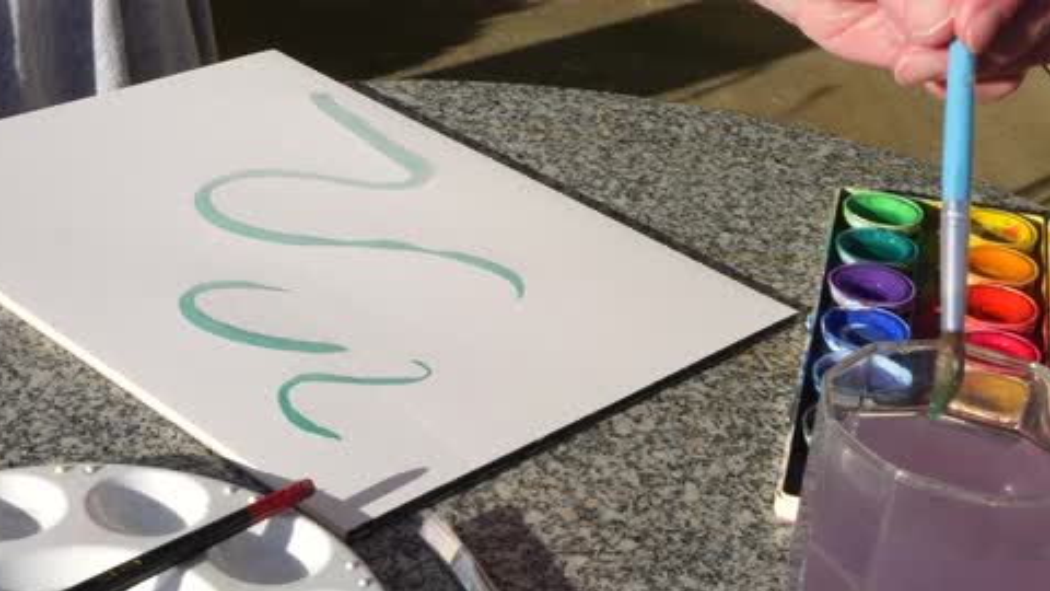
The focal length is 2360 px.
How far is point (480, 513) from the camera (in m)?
0.803
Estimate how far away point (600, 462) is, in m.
0.831
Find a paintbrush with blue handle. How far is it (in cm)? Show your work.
Position in the image: (952, 224)
Endpoints: (943, 412), (961, 44)
Size in pixels = sqrt((961 - 943)^2 + (412 - 44)^2) = 368 px
Actual size: about 11.8 cm
Distance from the camera = focal length * actual size / size in pixels = 2360 * 11.8 / 368 = 75.7 cm
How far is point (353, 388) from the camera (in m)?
0.844
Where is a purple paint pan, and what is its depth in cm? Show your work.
Position in the image: (871, 287)
Endpoints: (830, 281), (913, 296)
Size in pixels = sqrt((913 - 830)^2 + (296 - 281)^2) = 84 px
Actual size: about 3.2 cm
Distance from the camera = focal length * actual size / size in pixels = 2360 * 3.2 / 84 = 89.9 cm
